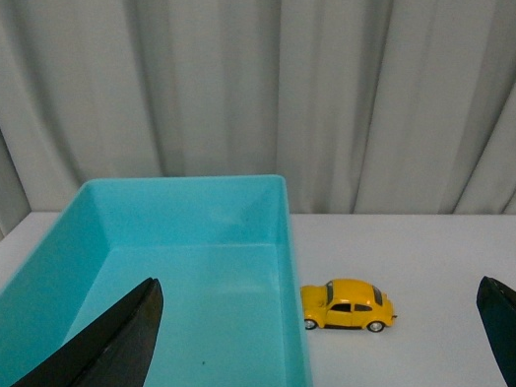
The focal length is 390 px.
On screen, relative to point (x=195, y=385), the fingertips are higher.
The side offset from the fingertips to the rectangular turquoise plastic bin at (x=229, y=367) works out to 53 mm left.
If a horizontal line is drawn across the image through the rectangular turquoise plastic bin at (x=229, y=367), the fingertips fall above it.
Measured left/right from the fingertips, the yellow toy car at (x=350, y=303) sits 63 mm right.
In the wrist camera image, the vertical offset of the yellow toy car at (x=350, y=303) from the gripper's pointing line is 215 mm down.
